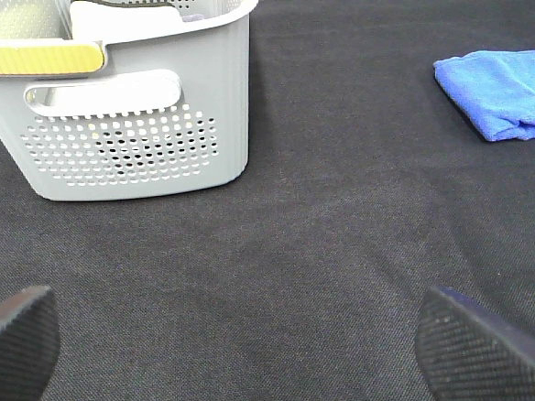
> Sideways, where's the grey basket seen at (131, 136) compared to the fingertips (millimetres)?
84 mm to the left.
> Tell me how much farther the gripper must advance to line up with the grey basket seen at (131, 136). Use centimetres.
26 cm.
